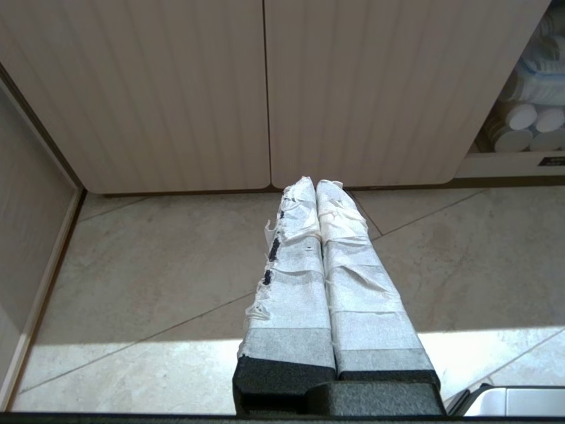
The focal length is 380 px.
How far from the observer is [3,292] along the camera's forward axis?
0.69m

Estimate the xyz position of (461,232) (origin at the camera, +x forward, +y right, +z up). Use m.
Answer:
(0.891, 0.419, -0.050)

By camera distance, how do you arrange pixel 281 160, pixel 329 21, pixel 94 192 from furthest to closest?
pixel 94 192 > pixel 281 160 > pixel 329 21

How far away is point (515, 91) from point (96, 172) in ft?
2.99

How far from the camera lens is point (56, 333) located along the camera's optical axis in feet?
2.48

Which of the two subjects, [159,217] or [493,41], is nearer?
[493,41]

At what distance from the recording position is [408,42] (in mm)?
607

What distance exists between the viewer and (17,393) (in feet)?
2.27

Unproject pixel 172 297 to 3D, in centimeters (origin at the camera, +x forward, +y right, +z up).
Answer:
(79.9, -23.0, -18.0)

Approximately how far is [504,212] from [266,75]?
671mm

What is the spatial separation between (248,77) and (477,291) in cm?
63.6

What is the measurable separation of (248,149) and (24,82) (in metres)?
0.41

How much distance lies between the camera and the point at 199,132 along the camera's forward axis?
0.75 metres

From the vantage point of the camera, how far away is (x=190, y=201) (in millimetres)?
947

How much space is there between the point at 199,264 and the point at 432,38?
623 millimetres

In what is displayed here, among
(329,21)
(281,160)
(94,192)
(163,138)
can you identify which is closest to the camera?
(329,21)

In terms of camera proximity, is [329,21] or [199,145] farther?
[199,145]

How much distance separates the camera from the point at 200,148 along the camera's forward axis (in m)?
0.79

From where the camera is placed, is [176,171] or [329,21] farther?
[176,171]

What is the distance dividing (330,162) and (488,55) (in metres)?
0.35

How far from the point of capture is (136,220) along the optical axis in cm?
91.4

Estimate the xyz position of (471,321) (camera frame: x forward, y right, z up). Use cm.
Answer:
(76.5, 38.2, -22.2)

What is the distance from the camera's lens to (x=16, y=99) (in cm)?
71.1
